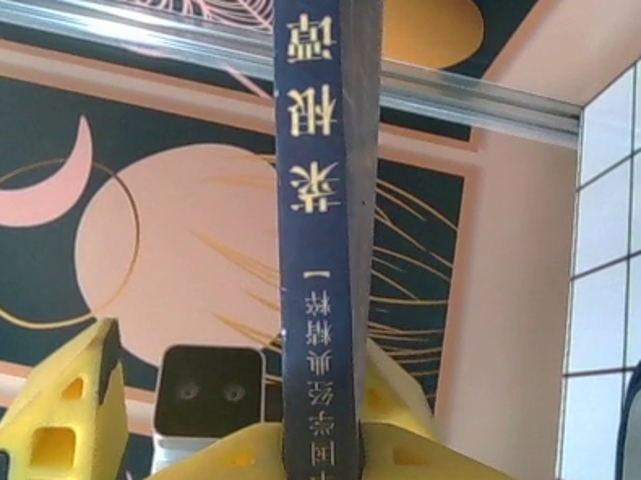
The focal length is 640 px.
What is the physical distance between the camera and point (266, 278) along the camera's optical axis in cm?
70.5

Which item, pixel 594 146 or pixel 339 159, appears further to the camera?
pixel 594 146

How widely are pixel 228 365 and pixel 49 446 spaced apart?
0.357ft

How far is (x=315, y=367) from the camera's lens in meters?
0.08

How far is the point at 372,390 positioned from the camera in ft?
0.53

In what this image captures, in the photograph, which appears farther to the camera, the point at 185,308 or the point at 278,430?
the point at 185,308

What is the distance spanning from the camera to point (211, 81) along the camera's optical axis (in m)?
0.75

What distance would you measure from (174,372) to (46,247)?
48.4cm

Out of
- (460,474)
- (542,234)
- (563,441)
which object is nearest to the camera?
(460,474)

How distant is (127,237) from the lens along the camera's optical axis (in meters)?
0.69

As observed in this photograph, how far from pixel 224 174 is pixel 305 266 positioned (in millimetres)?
663

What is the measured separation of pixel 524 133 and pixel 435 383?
0.32 metres

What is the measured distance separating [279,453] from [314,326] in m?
0.02

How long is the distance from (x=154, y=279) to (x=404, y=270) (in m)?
0.27

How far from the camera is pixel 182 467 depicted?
0.256 feet

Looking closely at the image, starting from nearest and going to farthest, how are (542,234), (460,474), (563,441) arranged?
(460,474), (563,441), (542,234)

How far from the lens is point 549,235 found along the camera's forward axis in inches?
29.30

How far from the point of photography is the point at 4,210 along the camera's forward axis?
68.2 cm

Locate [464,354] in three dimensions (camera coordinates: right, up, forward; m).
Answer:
(0.157, -0.124, 0.701)

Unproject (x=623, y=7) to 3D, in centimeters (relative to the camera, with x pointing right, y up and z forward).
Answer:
(28.1, 21.6, 58.9)

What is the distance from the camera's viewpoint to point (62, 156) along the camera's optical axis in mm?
705

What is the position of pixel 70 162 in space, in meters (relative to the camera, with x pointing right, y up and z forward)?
(-0.277, 0.086, 0.704)

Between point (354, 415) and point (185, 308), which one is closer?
point (354, 415)
